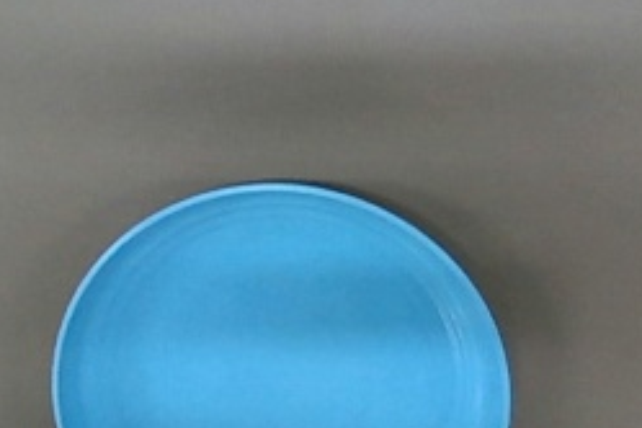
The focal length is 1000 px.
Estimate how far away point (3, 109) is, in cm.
42.4
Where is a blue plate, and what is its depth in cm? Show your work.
Pixel: (284, 388)
Opposite edges: (55, 391), (509, 391)
Apparent size = 509 - 55 = 454 px
True size: about 19.6 cm
Depth = focal length * true size / apparent size = 1000 * 19.6 / 454 = 43.2 cm
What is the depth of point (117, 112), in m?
0.42
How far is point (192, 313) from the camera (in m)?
0.44
